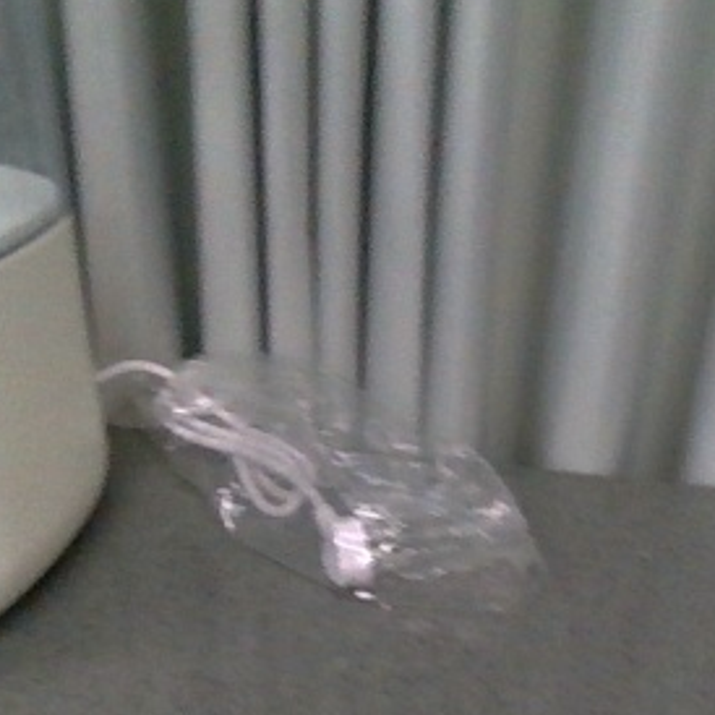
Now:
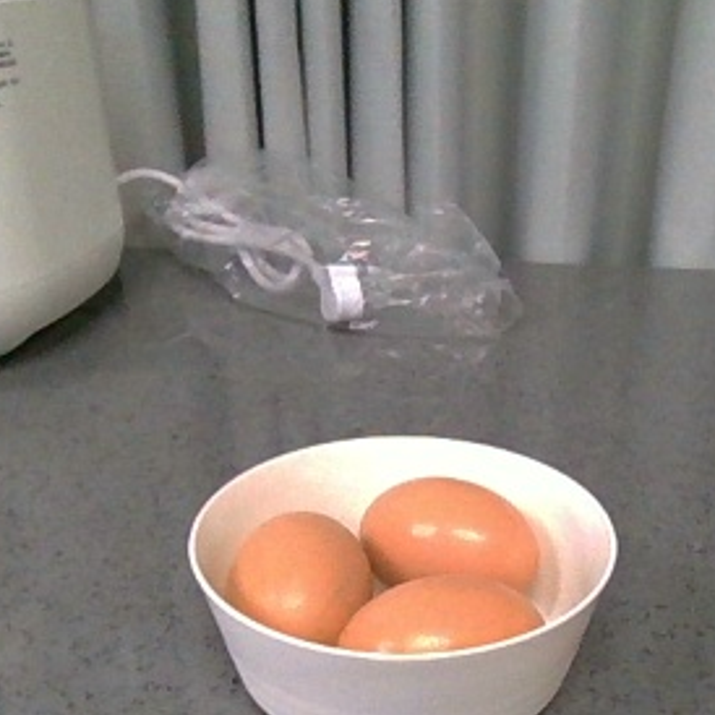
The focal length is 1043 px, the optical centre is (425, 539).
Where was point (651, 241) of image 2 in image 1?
[686, 454]
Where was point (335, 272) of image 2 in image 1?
[339, 533]
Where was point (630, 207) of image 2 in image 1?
[666, 411]
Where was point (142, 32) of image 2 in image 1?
[136, 216]
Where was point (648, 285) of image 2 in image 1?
[679, 510]
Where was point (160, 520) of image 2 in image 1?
out of view
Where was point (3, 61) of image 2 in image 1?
out of view
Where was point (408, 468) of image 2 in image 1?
out of view
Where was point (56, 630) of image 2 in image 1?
out of view
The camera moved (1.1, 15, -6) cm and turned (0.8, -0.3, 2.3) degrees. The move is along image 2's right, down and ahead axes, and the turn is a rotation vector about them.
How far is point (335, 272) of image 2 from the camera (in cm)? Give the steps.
Same point in image 1: (339, 533)
Lens distortion: small
Without the rotation = (339, 533) rotated by (-0.8, 0.3, -2.3) degrees = (345, 551)
Parallax in y = 551 - 272 = 279 px
Pixels from centre = 551 - 539 = 12 px
Depth = (focal length × move down - pixels from centre × move ahead) / parallax = (1043 × 15 - 12 × (-6)) / 279 = (15645 - (-72)) / 279 = 15717 / 279 = 56.3 cm
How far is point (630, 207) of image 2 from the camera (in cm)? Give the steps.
Same point in image 1: (666, 411)
Lens distortion: small
Without the rotation = (666, 411) rotated by (-0.8, 0.3, -2.3) degrees = (666, 416)
Parallax in y = 416 - 207 = 209 px
Pixels from centre = 416 - 539 = -123 px
Depth = (focal length × move down - pixels from centre × move ahead) / parallax = (1043 × 15 - (-123) × (-6)) / 209 = (15645 - 738) / 209 = 14907 / 209 = 71.3 cm
